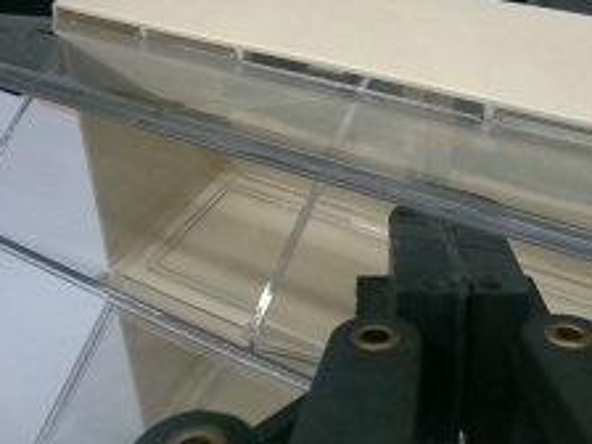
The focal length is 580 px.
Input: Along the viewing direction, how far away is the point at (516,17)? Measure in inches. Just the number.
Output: 7.4
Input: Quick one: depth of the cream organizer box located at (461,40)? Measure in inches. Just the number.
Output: 7.1
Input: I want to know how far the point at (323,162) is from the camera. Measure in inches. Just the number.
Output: 4.8
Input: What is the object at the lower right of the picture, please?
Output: It is a dark robotic gripper with brass-coloured rings at its joints.
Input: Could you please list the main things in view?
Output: Cream organizer, clear plastic panels, black gripper
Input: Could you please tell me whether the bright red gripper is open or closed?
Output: The gripper is black, not red; its jaws look closed.
